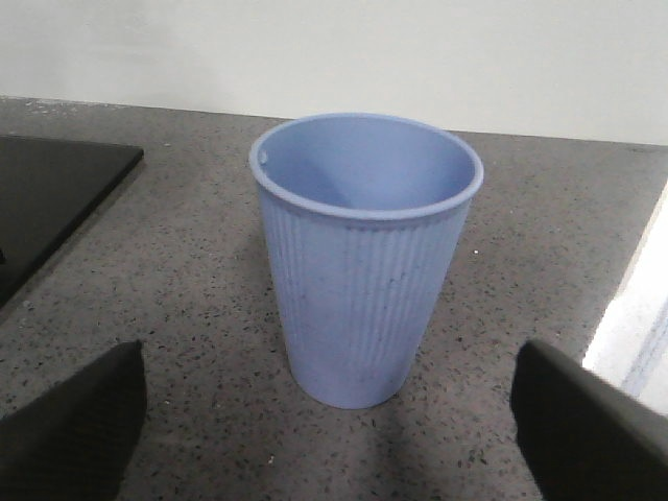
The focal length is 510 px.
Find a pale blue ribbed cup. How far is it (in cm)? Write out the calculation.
Pixel: (365, 193)
Edge pixels: (356, 114), (407, 374)
Size in the image = sqrt((407 - 356)^2 + (374 - 114)^2) = 265 px
Real size ≈ 11.1 cm
Depth = focal length * real size / size in the image = 510 * 11.1 / 265 = 21.4 cm
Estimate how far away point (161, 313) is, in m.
0.264
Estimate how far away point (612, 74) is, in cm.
43.5
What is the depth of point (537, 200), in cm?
38.1
